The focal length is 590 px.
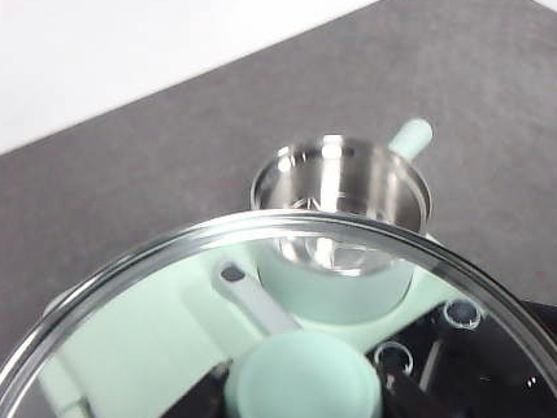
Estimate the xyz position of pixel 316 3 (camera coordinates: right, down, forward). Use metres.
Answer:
(0.059, -0.320, 0.938)

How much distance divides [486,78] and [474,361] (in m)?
0.78

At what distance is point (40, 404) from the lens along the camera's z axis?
0.490 ft

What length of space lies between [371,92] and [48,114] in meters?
0.43

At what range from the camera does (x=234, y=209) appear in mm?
686

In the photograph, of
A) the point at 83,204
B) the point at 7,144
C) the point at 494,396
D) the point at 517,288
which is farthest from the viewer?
the point at 7,144

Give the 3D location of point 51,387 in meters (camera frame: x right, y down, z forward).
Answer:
(-0.058, 0.046, 0.152)

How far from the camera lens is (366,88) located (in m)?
0.84

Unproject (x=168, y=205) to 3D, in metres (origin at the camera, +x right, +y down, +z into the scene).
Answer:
(-0.128, -0.003, 0.691)

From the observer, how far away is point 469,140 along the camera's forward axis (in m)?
0.77

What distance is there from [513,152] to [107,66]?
531mm

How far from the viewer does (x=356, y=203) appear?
21.76 inches

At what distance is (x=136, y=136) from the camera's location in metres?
0.77

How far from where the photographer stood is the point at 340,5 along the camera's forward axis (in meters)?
0.97

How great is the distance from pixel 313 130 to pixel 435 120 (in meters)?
0.17

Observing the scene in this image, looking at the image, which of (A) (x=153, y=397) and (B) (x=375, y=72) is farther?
(B) (x=375, y=72)

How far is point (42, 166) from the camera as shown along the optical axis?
0.73 meters

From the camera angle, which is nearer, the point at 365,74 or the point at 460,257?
the point at 460,257

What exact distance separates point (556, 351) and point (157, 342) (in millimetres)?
109

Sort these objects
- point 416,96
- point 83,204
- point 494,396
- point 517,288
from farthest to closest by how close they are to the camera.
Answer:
point 416,96 > point 83,204 > point 517,288 > point 494,396

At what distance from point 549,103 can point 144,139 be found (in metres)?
0.55

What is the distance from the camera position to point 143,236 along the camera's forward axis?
658mm

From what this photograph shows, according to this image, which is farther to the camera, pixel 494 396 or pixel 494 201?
pixel 494 201
